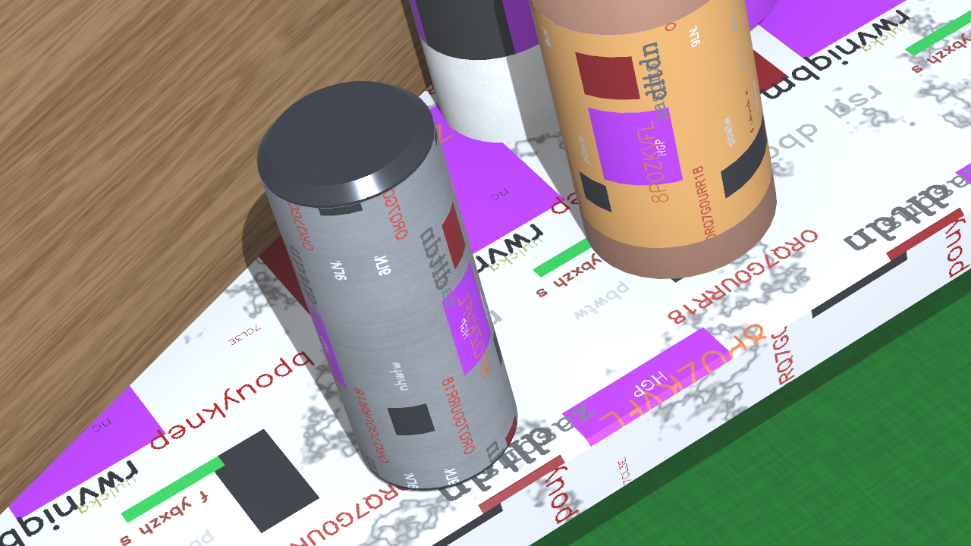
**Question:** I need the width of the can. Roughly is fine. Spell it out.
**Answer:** fifty-two millimetres

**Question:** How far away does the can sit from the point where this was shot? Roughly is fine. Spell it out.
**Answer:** seven hundred one millimetres

